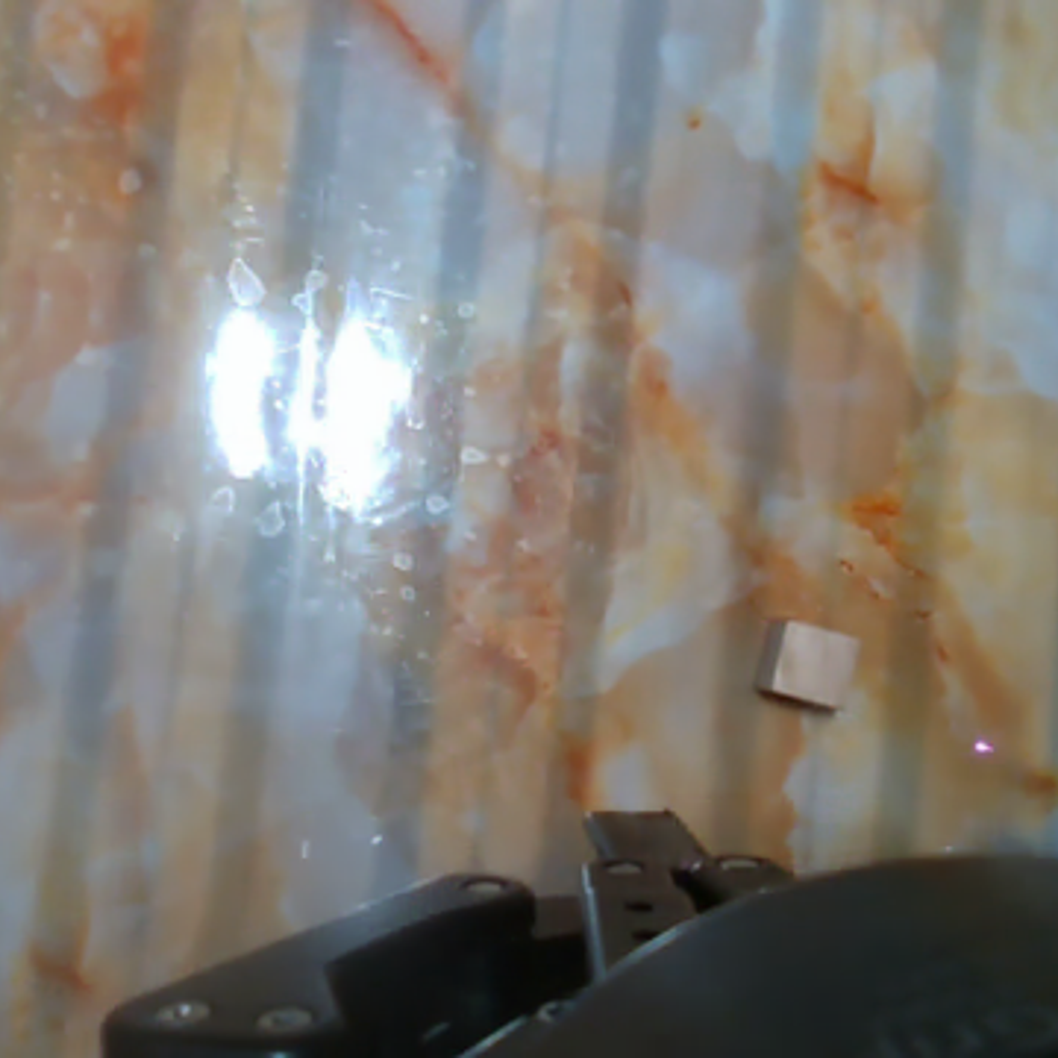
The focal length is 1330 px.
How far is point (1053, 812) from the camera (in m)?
0.367
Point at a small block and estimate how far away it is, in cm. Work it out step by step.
Location: (806, 668)
Edge pixels: (763, 655), (852, 677)
Size in the image = sqrt((852 - 763)**2 + (677 - 655)**2) = 92 px
True size ~ 2.3 cm
Depth = focal length * true size / size in the image = 1330 * 2.3 / 92 = 33.2 cm
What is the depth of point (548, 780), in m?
0.369
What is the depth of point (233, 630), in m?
0.373
